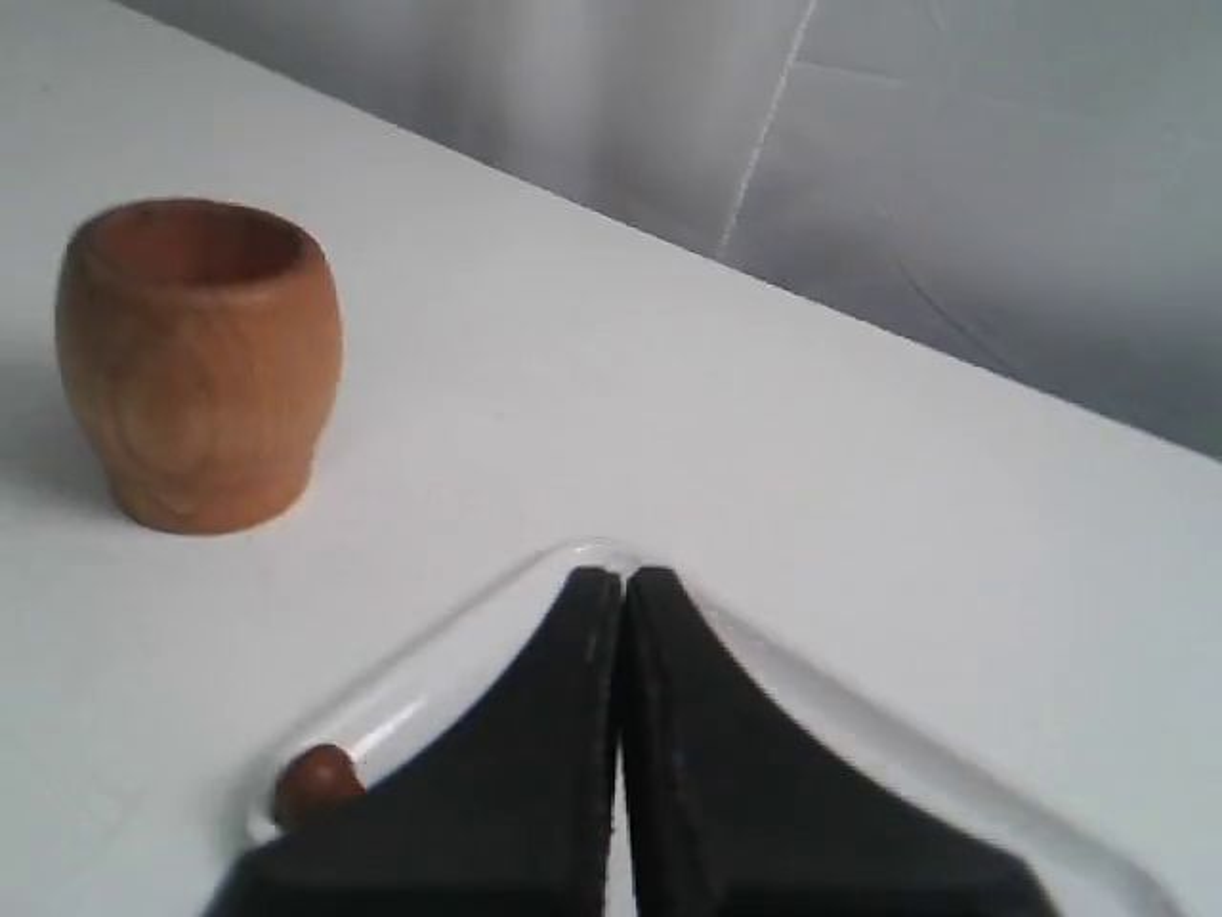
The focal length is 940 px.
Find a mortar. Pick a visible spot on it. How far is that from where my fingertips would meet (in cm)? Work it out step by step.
Where the fingertips would meet: pixel (621, 683), depth ≈ 12.0 cm
Mortar: pixel (199, 362), depth ≈ 33.5 cm
Forward = object depth - fingertip depth = 33.5 - 12.0 = 21.5 cm
Right of the fingertips ≈ -14.6 cm
Down from the fingertips ≈ -5.4 cm
Straight-line distance = √(forward² + right² + down²) = √(21.5² + (-14.6)² + (-5.4)²) = 26.5 cm
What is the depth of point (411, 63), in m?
0.927
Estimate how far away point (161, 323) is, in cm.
32.8
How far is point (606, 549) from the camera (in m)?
0.424
